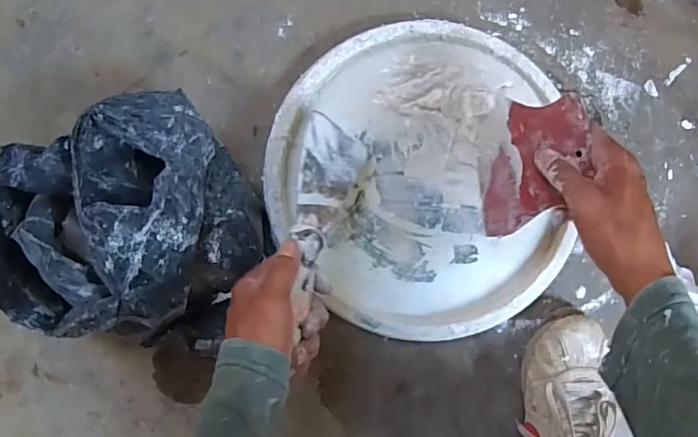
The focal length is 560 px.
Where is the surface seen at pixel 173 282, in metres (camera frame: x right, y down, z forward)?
(-0.141, 0.048, 0.434)

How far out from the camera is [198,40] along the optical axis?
0.513 m

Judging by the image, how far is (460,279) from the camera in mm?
524

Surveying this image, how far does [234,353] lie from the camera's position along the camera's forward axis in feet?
1.243

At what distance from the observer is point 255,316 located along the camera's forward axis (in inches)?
14.94

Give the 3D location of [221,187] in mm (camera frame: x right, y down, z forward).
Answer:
(-109, -28, 473)

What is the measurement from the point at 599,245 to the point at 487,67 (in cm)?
22.8

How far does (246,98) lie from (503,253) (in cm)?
28.4

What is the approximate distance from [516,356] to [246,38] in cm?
41.1

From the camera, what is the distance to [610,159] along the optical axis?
37.4 centimetres

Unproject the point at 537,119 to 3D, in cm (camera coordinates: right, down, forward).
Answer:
(14.4, -8.1, 41.9)

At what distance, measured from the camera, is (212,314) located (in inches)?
19.67

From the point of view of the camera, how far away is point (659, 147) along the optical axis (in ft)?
1.708

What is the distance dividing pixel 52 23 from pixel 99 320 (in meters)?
0.319

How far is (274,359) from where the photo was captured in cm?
37.5

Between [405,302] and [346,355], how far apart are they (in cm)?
7.8

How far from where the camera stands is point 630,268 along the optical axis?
0.339m

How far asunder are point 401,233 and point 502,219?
10.7 cm
